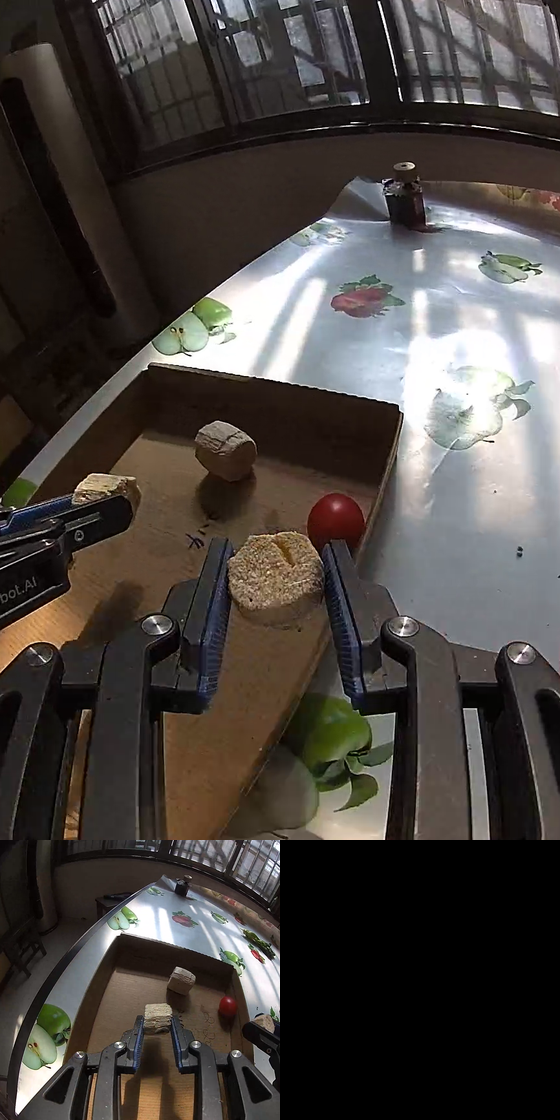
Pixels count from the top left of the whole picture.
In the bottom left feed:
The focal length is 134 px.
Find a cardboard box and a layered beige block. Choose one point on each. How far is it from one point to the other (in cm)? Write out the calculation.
Cardboard box: at (105, 972), depth ≈ 16.5 cm
Layered beige block: at (158, 1018), depth ≈ 11.0 cm
Offset across the image ≈ 8.0 cm
Depth offset = 16.5 - 11.0 = 5.5 cm
Straight-line distance = √(offset across the image² + depth offset²) = √(8.0² + 5.5²) = 9.7 cm
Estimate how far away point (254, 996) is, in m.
0.23
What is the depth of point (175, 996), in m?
0.18
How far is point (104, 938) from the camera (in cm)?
19.9
